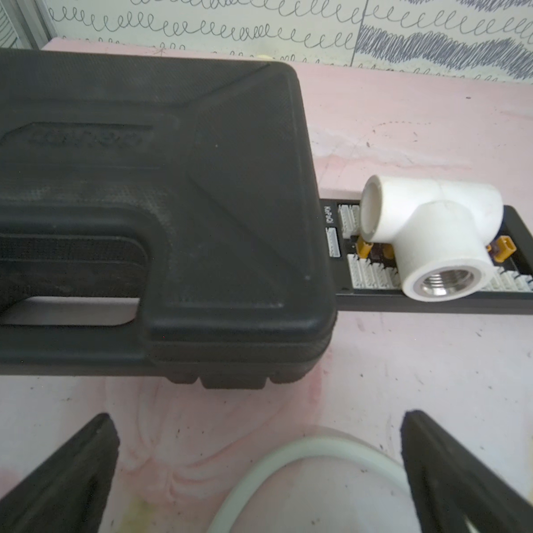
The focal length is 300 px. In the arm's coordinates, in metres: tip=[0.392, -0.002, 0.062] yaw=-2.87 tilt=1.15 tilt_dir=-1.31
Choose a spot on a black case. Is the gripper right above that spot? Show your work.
Black case: at (35, 173)
Where the gripper would land: (257, 452)
Offset right in the picture ≈ -0.095 m
Offset up in the picture ≈ 0.086 m
Picture right, in the arm's axes = (cos(yaw), sin(yaw)) = (cos(-2.87), sin(-2.87)) = (-0.963, -0.268)
Picture up, in the arm's axes = (-sin(yaw), cos(yaw)) = (0.268, -0.963)
Move = offset right × picture right + offset up × picture up = -0.095 × (-0.963, -0.268) + 0.086 × (0.268, -0.963) = (0.115, -0.057) m
New position = tip + move = (0.392, -0.002) + (0.115, -0.057) = (0.507, -0.059) m
Distance to move = √(0.115² + (-0.057)²) = 0.128 m
Lined up (within 0.02 m)? 0.128 ≥ 0.02, so no
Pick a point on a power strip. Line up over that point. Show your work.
Power strip: at (527, 289)
Where the gripper would land: (257, 452)
Offset right in the picture ≈ 0.147 m
Offset up in the picture ≈ 0.069 m
Picture right, in the arm's axes = (cos(yaw), sin(yaw)) = (cos(-2.87), sin(-2.87)) = (-0.963, -0.268)
Picture up, in the arm's axes = (-sin(yaw), cos(yaw)) = (0.268, -0.963)
Move = offset right × picture right + offset up × picture up = 0.147 × (-0.963, -0.268) + 0.069 × (0.268, -0.963) = (-0.123, -0.106) m
New position = tip + move = (0.392, -0.002) + (-0.123, -0.106) = (0.269, -0.108) m
Distance to move = √((-0.123)² + (-0.106)²) = 0.162 m
Lined up to begin with (within 0.02 m)? 0.162 ≥ 0.02, so no
